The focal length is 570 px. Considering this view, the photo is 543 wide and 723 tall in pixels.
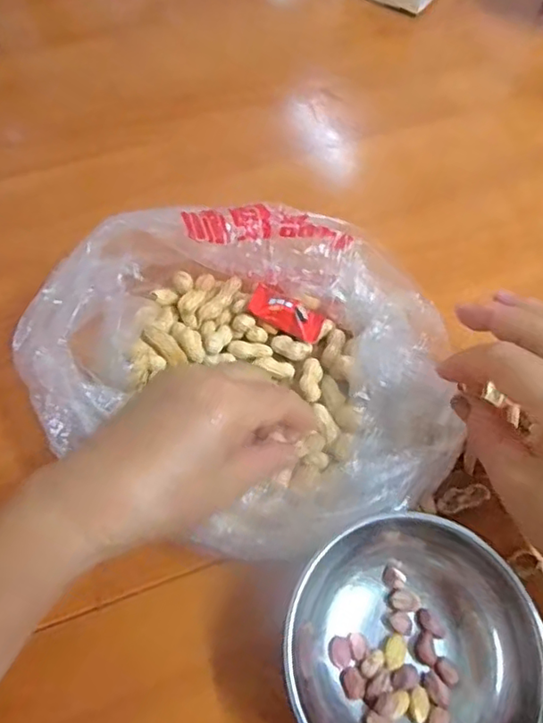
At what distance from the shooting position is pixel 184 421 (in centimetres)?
27.2

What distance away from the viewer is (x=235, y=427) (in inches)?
11.11

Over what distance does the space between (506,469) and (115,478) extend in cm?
17.8

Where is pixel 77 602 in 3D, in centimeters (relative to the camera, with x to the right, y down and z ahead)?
(-10.7, 13.1, 33.0)

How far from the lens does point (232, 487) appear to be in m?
0.29

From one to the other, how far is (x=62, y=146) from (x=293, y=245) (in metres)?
0.27

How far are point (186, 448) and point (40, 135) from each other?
382mm

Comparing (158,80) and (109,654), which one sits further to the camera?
(158,80)

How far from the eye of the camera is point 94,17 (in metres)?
0.61

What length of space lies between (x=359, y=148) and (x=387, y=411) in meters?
0.26

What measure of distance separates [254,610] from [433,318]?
0.20 metres

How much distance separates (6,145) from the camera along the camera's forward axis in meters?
0.51

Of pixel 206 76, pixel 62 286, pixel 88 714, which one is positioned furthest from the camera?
pixel 206 76

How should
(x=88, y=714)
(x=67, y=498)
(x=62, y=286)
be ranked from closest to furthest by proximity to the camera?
(x=67, y=498)
(x=88, y=714)
(x=62, y=286)

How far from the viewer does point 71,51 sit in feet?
1.93

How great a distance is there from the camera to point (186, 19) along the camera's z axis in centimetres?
60.6

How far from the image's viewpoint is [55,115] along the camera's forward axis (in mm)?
527

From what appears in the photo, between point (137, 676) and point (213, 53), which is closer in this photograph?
point (137, 676)

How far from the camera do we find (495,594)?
294mm

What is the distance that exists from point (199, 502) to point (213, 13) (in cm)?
55.8

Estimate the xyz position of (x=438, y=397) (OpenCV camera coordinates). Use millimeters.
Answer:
(98, 21, 339)

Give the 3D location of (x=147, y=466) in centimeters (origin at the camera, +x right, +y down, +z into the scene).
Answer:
(-5.6, 4.7, 26.6)

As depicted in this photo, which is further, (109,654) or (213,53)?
(213,53)
